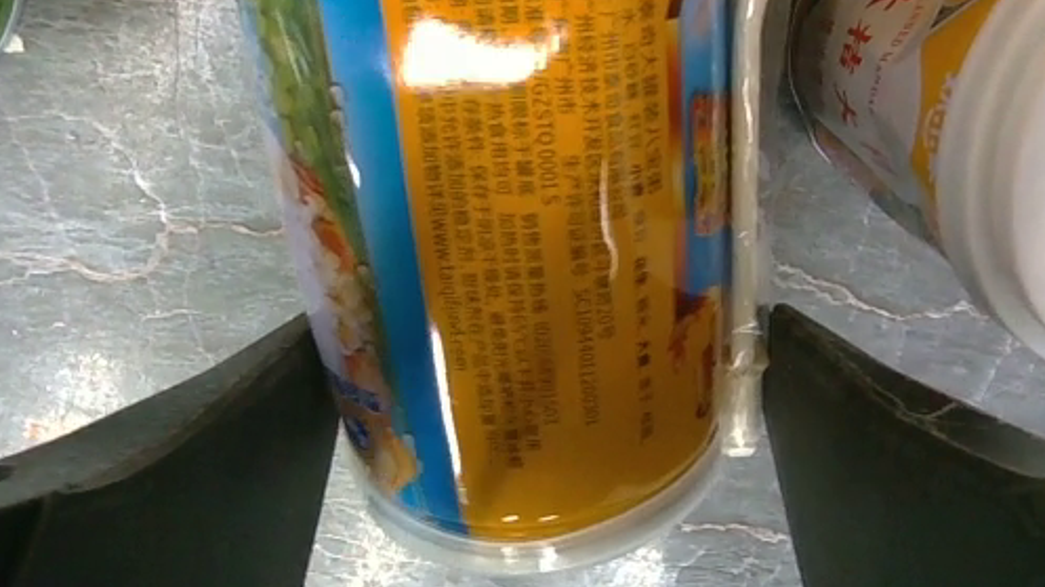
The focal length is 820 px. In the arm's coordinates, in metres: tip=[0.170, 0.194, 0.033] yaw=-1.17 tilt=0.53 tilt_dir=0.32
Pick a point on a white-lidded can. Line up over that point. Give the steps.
White-lidded can: pixel (1014, 47)
Spot straight below the gripper: (549, 333)
Offset right in the image ≈ 0.049 m
Offset up in the image ≈ 0.056 m
Image right, in the arm's axes = (cos(yaw), sin(yaw)) = (cos(-1.17), sin(-1.17)) = (0.390, -0.921)
Image up, in the arm's axes = (-sin(yaw), cos(yaw)) = (0.921, 0.390)
Move = offset right · image right + offset up · image up = 0.049 · (0.390, -0.921) + 0.056 · (0.921, 0.390) = (0.071, -0.023) m
Target = tip + move = (0.170, 0.194) + (0.071, -0.023) = (0.241, 0.171) m
Length of the move = √(0.071² + (-0.023)²) = 0.075 m
Lined up before the move (within 0.02 m)? 0.075 ≥ 0.02, so no
